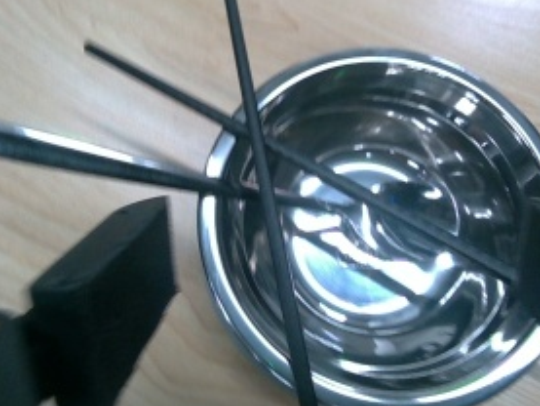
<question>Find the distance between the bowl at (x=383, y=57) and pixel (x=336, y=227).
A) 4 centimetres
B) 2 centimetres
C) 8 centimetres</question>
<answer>C) 8 centimetres</answer>
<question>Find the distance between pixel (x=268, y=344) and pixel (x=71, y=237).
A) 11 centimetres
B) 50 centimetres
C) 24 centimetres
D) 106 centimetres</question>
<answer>A) 11 centimetres</answer>
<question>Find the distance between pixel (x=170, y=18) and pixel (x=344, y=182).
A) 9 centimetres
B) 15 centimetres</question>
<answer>B) 15 centimetres</answer>
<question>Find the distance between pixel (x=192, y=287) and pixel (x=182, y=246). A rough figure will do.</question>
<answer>2 centimetres.</answer>
